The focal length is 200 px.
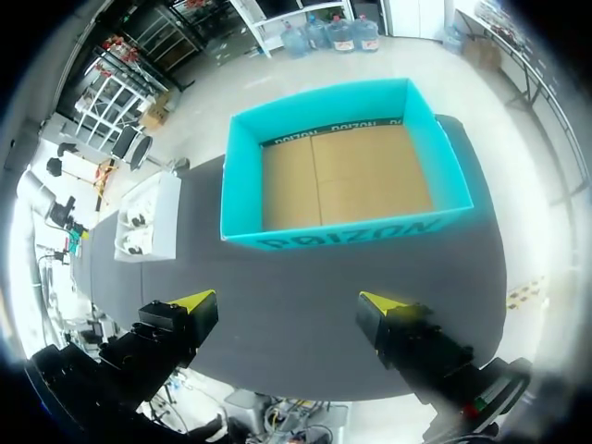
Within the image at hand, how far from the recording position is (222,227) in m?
0.32

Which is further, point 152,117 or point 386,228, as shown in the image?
point 152,117

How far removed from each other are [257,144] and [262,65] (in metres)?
2.34

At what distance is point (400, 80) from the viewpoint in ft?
0.87

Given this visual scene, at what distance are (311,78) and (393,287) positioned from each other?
200.4 cm

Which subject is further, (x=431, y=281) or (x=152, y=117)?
(x=152, y=117)

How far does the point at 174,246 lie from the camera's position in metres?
0.56

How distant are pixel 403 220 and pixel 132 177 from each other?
363.2cm

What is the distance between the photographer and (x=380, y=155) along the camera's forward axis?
1.301 feet

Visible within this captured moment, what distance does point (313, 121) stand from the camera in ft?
1.36

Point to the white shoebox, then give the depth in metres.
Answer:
[148, 216], 0.588 metres

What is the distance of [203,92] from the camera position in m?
2.21

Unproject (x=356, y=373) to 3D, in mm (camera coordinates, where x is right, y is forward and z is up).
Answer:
(145, 318, -326)

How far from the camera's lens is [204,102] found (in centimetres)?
209.7

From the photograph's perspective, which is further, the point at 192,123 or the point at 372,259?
the point at 192,123

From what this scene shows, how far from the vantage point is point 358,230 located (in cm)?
27.2

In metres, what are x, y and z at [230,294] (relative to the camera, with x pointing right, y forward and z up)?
(-0.152, 0.462, -0.179)

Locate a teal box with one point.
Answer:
(343, 232)

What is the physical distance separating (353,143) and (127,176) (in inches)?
151.14
